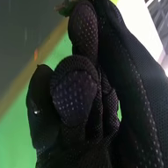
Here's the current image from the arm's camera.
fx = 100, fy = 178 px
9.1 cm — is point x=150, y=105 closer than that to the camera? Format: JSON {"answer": true}
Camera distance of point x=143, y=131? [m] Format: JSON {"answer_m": 0.058}
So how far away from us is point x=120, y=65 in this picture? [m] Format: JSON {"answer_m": 0.065}
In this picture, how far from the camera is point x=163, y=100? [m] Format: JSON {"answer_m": 0.060}
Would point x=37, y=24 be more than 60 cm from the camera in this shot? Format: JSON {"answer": false}
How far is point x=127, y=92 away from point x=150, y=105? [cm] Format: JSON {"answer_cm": 1.2}
